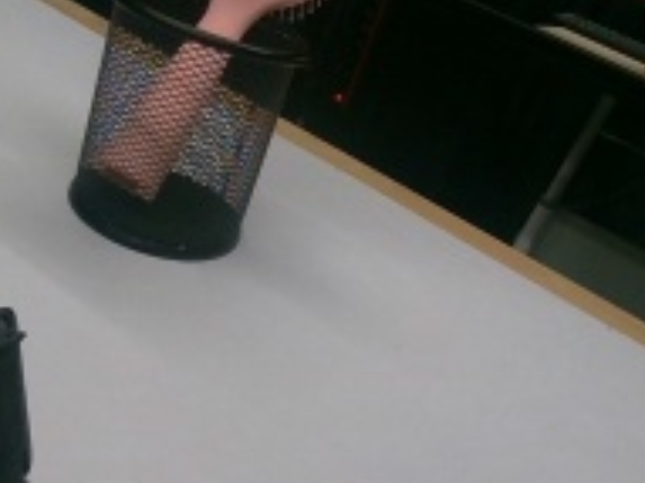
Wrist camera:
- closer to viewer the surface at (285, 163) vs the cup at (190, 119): cup at (190, 119)
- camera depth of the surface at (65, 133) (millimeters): 399
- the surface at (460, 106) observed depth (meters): 1.769
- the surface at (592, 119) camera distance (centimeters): 161.8
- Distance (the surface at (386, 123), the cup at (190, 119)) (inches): 63.3
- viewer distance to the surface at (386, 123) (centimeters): 187.3
